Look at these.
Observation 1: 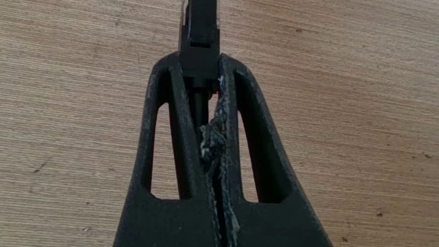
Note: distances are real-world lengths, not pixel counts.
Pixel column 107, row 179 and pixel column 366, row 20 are 13.3 centimetres apart.
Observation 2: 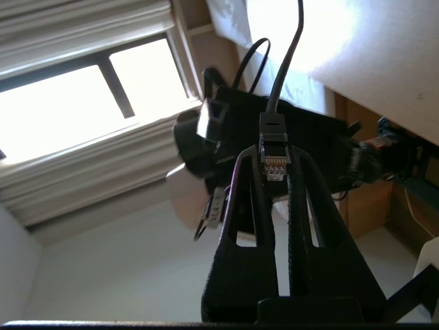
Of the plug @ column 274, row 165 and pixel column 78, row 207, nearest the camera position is the plug @ column 274, row 165.
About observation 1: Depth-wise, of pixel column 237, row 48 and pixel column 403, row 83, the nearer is pixel column 237, row 48.
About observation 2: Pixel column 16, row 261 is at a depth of 230.7 centimetres.
